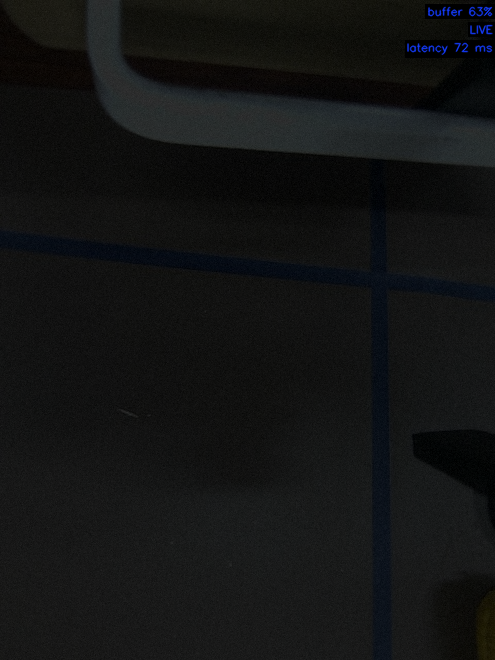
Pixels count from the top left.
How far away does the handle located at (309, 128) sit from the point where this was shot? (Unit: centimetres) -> 13.6 cm
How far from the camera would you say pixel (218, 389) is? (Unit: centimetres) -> 25.0 cm
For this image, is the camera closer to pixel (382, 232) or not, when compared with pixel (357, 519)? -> no
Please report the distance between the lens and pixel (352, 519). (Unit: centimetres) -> 24.7 cm
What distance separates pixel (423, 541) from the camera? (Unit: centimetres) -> 25.1 cm
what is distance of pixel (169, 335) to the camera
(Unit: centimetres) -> 25.2 cm
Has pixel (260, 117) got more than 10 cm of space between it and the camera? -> yes
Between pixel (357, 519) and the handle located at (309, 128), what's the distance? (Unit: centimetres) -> 19.6 cm
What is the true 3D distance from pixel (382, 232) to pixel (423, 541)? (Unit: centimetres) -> 17.5 cm
